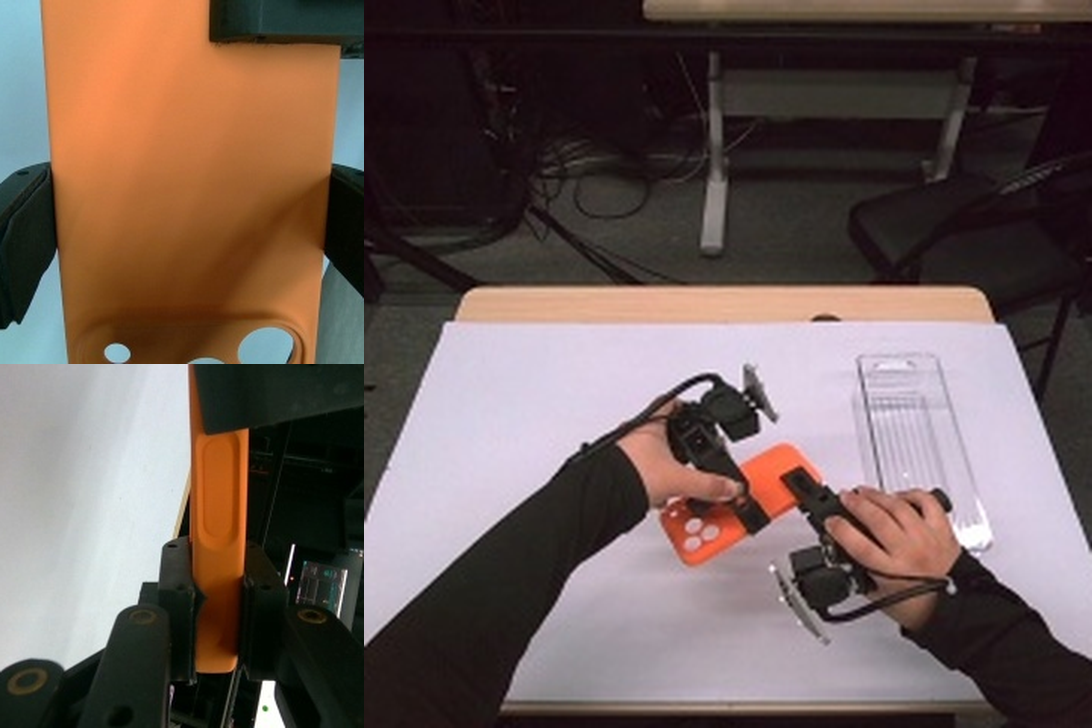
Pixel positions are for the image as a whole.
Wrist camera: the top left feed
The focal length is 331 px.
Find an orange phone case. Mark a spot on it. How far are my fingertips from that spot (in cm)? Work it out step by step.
Where the fingertips would meet: at (196, 188), depth ≈ 11.2 cm
Orange phone case: at (187, 188), depth ≈ 8.4 cm
Ahead = object depth - fingertip depth = 8.4 - 11.2 = -2.8 cm
Right of the fingertips ≈ -0.5 cm
Down from the fingertips ≈ 0.0 cm
Total distance = √(ahead² + right² + down²) = √((-2.8)² + (-0.5)² + 0.0²) = 2.8 cm
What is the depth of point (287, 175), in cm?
8.4
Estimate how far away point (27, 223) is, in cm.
7.6
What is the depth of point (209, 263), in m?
0.087
